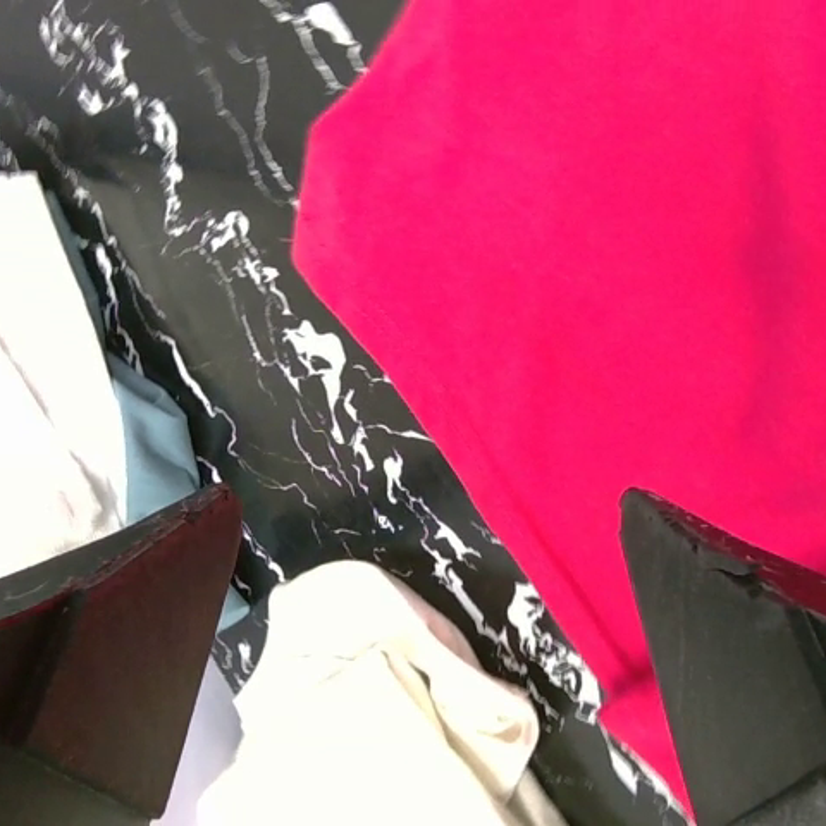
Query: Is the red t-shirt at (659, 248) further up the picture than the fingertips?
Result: Yes.
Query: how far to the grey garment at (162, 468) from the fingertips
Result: About 265mm.
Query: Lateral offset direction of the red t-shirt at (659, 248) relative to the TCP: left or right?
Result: It's right for the red t-shirt.
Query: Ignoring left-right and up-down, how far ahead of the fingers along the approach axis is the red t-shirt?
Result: About 80mm, forward only.
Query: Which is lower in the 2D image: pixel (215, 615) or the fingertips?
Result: In the 2D image, pixel (215, 615) appears lower than the fingertips.
